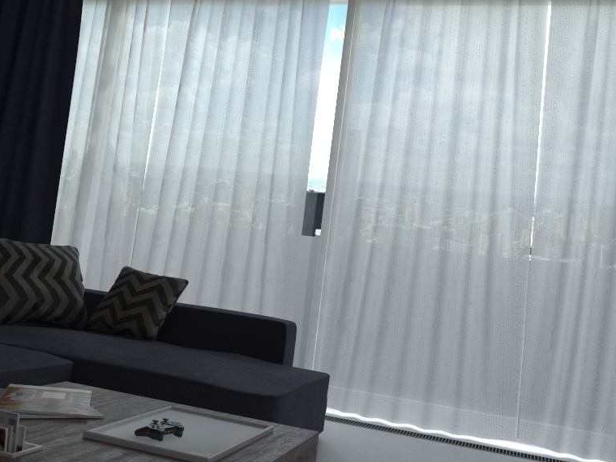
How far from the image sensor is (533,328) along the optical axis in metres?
3.82

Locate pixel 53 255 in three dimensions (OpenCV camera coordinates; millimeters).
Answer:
(-1348, 130, 3781)

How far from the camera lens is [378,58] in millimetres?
4126

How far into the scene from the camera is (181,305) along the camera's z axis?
12.4 ft

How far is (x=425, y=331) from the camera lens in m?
4.00

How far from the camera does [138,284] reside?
3733mm

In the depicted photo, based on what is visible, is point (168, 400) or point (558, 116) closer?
point (168, 400)

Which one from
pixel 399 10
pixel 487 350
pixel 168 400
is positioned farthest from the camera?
pixel 399 10

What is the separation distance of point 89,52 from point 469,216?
2783 millimetres

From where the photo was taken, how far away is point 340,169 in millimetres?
4179

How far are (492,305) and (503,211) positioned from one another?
51 centimetres

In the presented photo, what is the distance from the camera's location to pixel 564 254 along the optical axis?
3.74 meters

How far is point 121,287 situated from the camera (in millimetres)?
3737

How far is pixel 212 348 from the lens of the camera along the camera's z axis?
12.0 feet

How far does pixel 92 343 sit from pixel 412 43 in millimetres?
2449

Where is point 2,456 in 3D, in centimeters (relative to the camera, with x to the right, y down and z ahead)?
(-58, 43, 138)

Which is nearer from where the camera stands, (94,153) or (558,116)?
(558,116)

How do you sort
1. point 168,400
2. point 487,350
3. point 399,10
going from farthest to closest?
point 399,10 > point 487,350 > point 168,400

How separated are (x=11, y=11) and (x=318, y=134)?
2429 mm

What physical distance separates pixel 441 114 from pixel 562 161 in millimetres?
707

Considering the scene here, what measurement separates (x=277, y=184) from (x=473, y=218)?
1177 mm

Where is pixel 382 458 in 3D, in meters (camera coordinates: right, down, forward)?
(0.32, 0.98, 3.20)

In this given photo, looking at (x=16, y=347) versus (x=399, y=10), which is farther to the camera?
(x=399, y=10)
